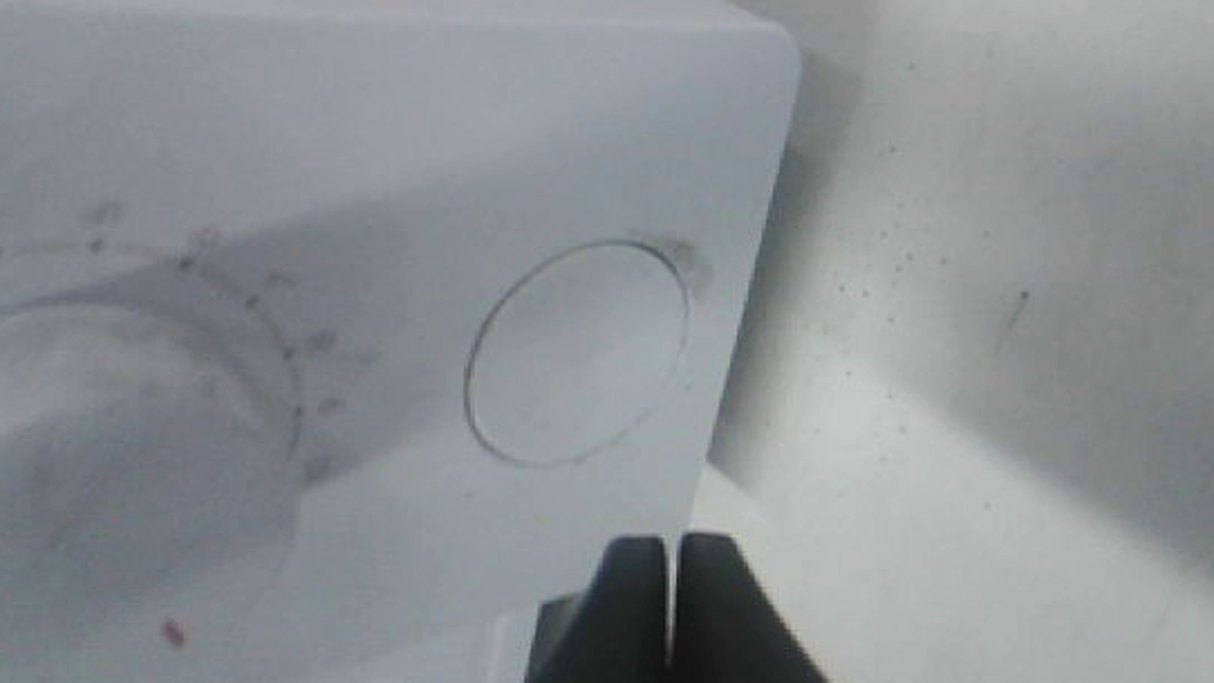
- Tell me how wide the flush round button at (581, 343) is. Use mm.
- Around 34 mm
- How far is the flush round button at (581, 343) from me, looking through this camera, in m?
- Around 0.150 m
